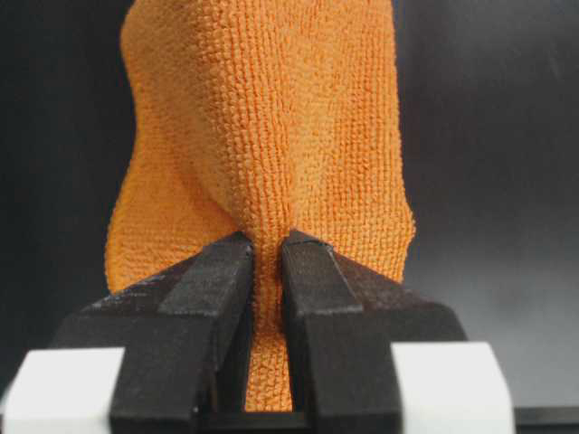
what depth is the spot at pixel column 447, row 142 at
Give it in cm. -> The depth is 29.1 cm.
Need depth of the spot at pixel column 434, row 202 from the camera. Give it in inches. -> Maybe 11.6 in.
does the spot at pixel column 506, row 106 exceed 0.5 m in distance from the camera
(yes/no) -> no
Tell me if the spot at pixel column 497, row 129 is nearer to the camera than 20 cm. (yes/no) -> no
